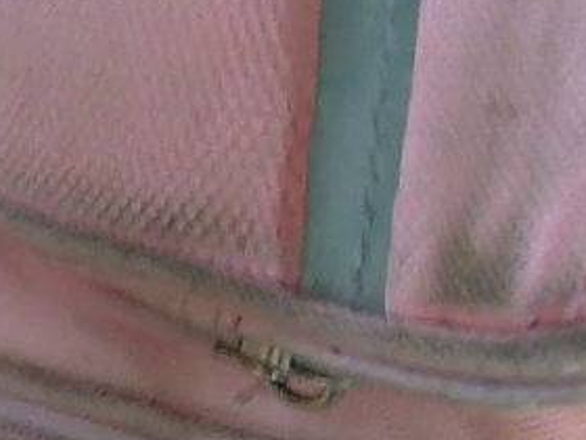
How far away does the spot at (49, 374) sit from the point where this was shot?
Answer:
12.5 centimetres
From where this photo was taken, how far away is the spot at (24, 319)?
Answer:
12.5 centimetres
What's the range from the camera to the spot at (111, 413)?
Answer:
12.4 centimetres
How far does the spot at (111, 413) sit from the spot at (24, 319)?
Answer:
2.0 centimetres
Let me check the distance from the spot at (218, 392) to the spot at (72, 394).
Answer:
2.4 centimetres
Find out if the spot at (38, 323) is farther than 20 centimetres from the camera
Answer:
no
